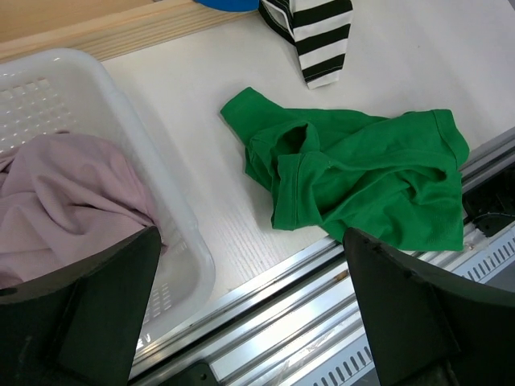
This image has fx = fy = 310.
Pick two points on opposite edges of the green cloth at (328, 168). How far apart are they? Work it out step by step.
Actual size ~ 29.6 cm
Edges: (246, 159), (460, 183)
Size in the image = sqrt((460 - 246)**2 + (183 - 159)**2) = 215 px
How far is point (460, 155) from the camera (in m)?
0.399
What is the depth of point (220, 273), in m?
0.368
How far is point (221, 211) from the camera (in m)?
0.384
